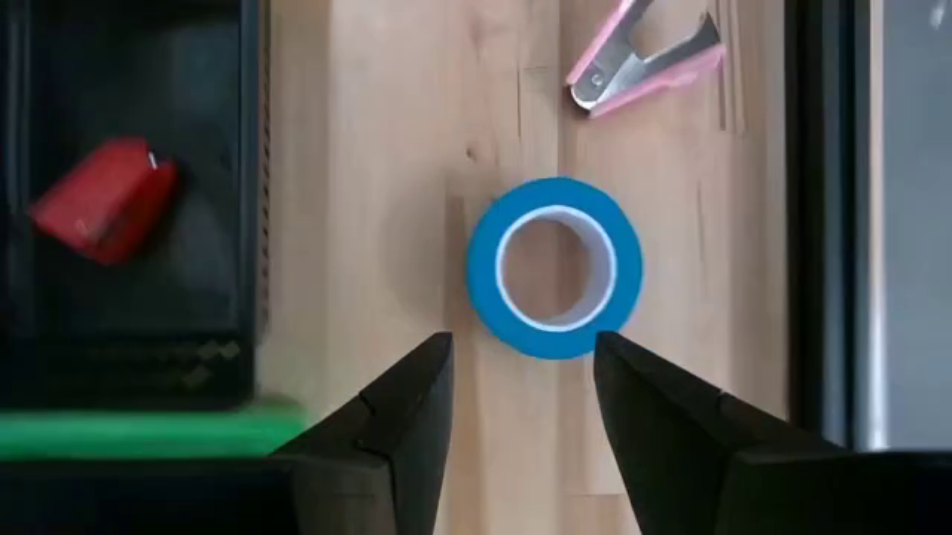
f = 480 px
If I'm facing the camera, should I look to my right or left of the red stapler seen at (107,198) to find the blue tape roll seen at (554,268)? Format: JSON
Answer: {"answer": "left"}
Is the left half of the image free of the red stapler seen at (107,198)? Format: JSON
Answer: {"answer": "no"}
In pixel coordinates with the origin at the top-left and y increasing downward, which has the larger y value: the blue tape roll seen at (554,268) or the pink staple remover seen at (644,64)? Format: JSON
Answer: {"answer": "the blue tape roll"}
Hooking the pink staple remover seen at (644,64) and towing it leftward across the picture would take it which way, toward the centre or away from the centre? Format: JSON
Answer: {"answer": "toward the centre"}
